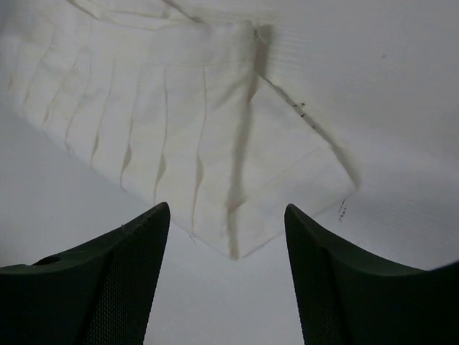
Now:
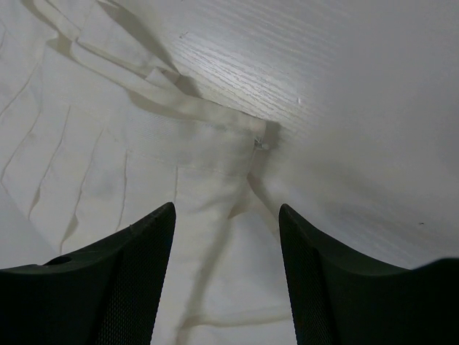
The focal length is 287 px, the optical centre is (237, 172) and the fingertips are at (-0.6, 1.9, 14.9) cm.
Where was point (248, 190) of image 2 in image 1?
[258, 76]
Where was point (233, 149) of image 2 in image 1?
[240, 39]
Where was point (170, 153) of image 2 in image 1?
[197, 57]
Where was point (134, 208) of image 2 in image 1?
[176, 119]
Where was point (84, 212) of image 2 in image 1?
[137, 139]
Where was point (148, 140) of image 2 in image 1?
[179, 52]
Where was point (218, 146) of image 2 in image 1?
[230, 39]
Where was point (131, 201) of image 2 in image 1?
[173, 113]
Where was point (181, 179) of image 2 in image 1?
[208, 77]
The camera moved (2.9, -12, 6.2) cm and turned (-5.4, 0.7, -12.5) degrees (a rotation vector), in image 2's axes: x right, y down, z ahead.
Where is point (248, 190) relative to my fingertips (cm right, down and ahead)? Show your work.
Same point in image 1: (258, 76)
Lens distortion: small
With the camera's turn undone = (258, 76) rotated by (5.4, -0.7, 12.5) degrees = (279, 52)
Disparity in y = 52 - 190 = -138 px
Pixels from centre = 52 - 172 = -120 px
Depth = (focal length · move down - pixels from centre · move ahead) / disparity = (287 · (-12) - (-120) · 6.2) / (-138) = (-3444 - (-744)) / (-138) = -2700 / (-138) = 19.6 cm
Right of the camera = (x - centre x) · depth / focal length = (248 - 237) · 19.6 / 287 = 0.8 cm
Down from the camera = (y - centre y) · depth / focal length = (190 - 172) · 19.6 / 287 = 1.2 cm
From the fingertips = (right, down, depth) - fingertips = (0.8, 1.2, 19.6) - (-0.6, 1.9, 14.9) = (1.4, -0.7, 4.7) cm
Between the fingers? no
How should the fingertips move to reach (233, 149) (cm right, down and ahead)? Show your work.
Same point in image 1: (240, 39)
Lens distortion: small
With the camera's turn undone = (240, 39) rotated by (5.4, -0.7, 12.5) degrees = (270, 9)
Disparity in y = 9 - 149 = -140 px
Pixels from centre = 9 - 172 = -163 px
Depth = (focal length · move down - pixels from centre · move ahead) / disparity = (287 · (-12) - (-163) · 6.2) / (-140) = (-3444 - (-1010.6)) / (-140) = -2433.4 / (-140) = 17.4 cm
Right of the camera = (x - centre x) · depth / focal length = (233 - 237) · 17.4 / 287 = -0.2 cm
Down from the camera = (y - centre y) · depth / focal length = (149 - 172) · 17.4 / 287 = -1.4 cm
From the fingertips = (right, down, depth) - fingertips = (-0.2, -1.4, 17.4) - (-0.6, 1.9, 14.9) = (0.4, -3.3, 2.5) cm
Between the fingers? no
